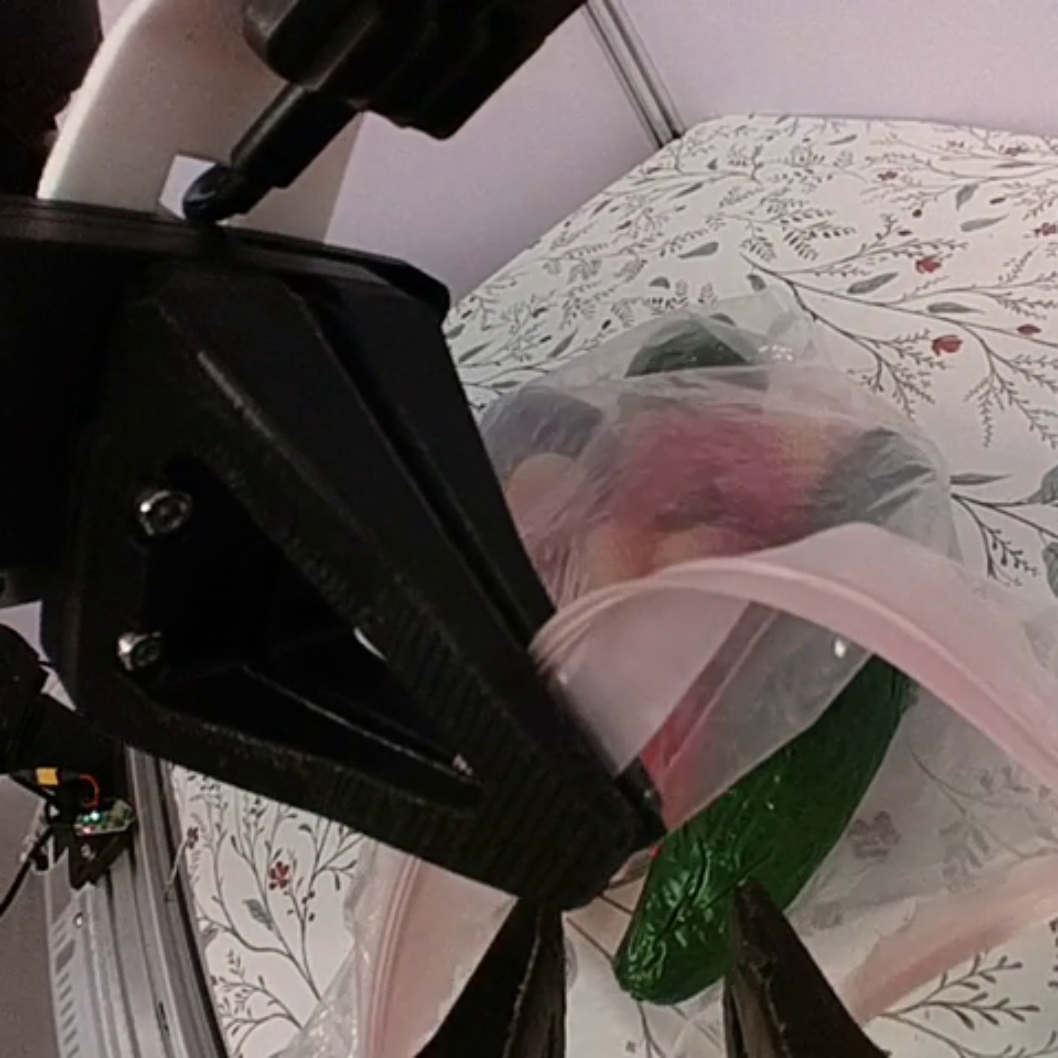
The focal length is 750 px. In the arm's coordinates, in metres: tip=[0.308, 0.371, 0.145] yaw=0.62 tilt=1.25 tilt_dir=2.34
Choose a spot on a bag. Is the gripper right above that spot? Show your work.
Bag: pixel (684, 585)
Where the gripper would land: (642, 909)
Gap right in the image ≈ 0.024 m
Gap up in the image ≈ 0.020 m
Image right, in the arm's axes = (cos(yaw), sin(yaw)) = (cos(0.62), sin(0.62)) = (0.814, 0.581)
Image up, in the arm's axes = (-sin(yaw), cos(yaw)) = (-0.581, 0.814)
Move = gap right · image right + gap up · image up = 0.024 · (0.814, 0.581) + 0.020 · (-0.581, 0.814) = (0.008, 0.030) m
New position = tip + move = (0.308, 0.371) + (0.008, 0.030) = (0.316, 0.401) m
Distance to move = √(0.008² + 0.030²) = 0.031 m
Lined up (within 0.02 m)? 0.031 ≥ 0.02, so no
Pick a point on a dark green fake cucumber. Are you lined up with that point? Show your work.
Dark green fake cucumber: pixel (772, 827)
Where the gripper would land: (642, 909)
Gap right in the image ≈ 0.001 m
Gap up in the image ≈ 0.035 m
Image right, in the arm's axes = (cos(yaw), sin(yaw)) = (cos(0.62), sin(0.62)) = (0.814, 0.581)
Image up, in the arm's axes = (-sin(yaw), cos(yaw)) = (-0.581, 0.814)
Move = gap right · image right + gap up · image up = 0.001 · (0.814, 0.581) + 0.035 · (-0.581, 0.814) = (-0.020, 0.029) m
New position = tip + move = (0.308, 0.371) + (-0.020, 0.029) = (0.288, 0.400) m
Distance to move = √((-0.020)² + 0.029²) = 0.035 m
Lined up (within 0.02 m)? 0.035 ≥ 0.02, so no
